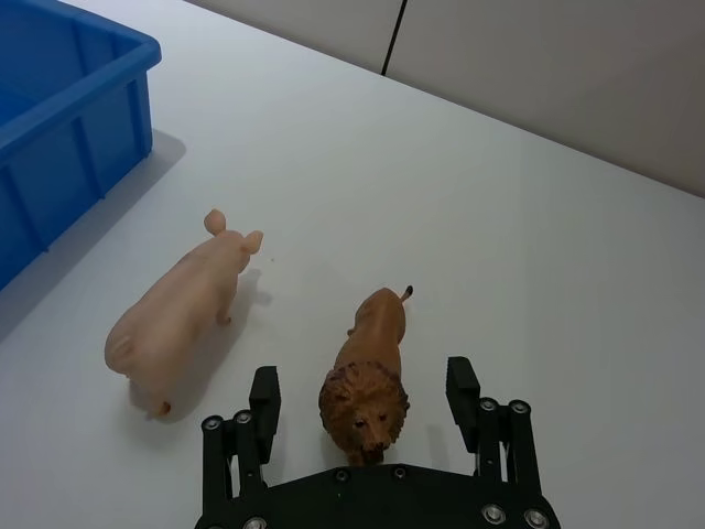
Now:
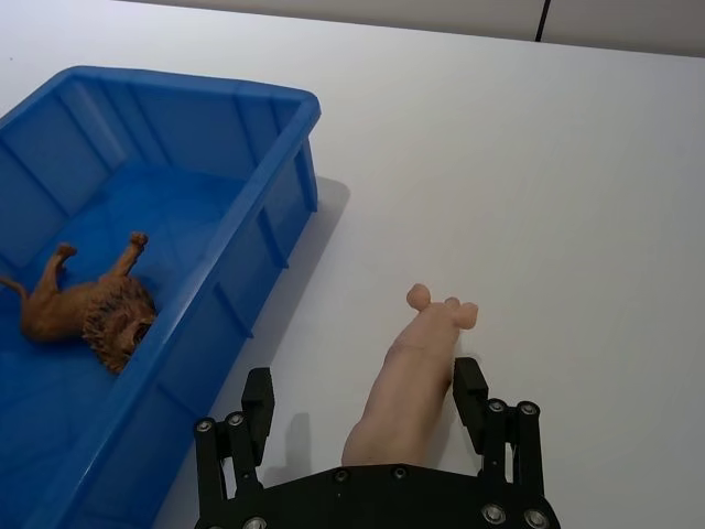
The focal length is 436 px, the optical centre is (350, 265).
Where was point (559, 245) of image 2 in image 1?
[360, 222]
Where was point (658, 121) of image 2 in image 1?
[456, 150]
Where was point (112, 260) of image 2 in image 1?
out of view
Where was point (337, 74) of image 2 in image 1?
[200, 52]
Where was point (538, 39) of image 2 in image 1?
[383, 72]
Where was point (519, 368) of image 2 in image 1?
[304, 308]
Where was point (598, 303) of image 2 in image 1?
[380, 268]
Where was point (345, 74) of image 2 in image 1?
[207, 54]
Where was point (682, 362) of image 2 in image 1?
[432, 316]
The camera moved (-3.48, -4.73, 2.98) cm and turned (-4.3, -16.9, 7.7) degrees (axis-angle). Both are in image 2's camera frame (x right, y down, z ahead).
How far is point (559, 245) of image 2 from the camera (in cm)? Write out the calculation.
In image 1: (360, 222)
Lens distortion: small
Corrected for the turn = (360, 222) rotated by (4.3, 16.9, -7.7) degrees = (485, 175)
Shift in x = 485 − 559 = -74 px
Pixels from centre = 485 − 350 = 135 px
Depth = (focal length × move right − pixels from centre × move ahead) / shift = (436 × (-3.48) − 135 × 2.98) / (-74) = (-1517.28 − 402.3) / (-74) = -1919.58 / (-74) = 25.9 cm
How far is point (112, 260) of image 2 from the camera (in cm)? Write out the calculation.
In image 1: out of view, so can't triangulate
Estimated depth ≈ 27.2 cm
